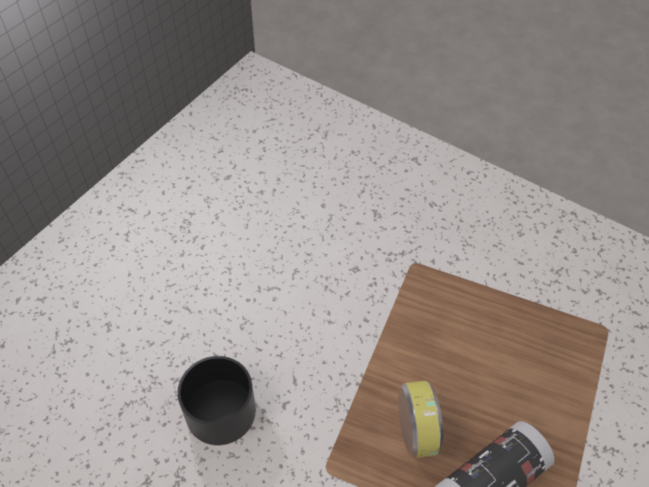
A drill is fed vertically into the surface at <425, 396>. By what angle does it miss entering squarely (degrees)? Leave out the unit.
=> 12
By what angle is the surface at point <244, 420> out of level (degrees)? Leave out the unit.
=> 90
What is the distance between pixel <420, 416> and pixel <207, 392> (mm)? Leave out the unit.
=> 271
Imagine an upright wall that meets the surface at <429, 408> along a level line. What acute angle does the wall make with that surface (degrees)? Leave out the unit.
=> 82
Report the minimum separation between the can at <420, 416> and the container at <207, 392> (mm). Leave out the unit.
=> 174
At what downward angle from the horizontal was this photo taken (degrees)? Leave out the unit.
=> 53
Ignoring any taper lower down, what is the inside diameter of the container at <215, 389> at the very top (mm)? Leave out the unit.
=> 81
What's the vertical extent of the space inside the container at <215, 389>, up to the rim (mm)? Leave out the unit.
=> 58
